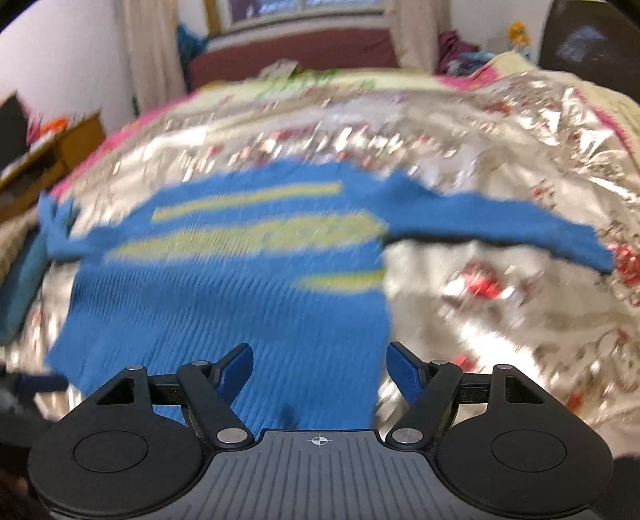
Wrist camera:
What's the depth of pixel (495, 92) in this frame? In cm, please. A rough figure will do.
72 centimetres
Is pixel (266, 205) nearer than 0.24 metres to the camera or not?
no
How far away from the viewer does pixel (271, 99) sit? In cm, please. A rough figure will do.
87 centimetres
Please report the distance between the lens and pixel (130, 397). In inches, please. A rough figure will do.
3 inches
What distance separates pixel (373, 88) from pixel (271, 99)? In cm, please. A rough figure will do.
35 centimetres
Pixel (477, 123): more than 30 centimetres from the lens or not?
yes
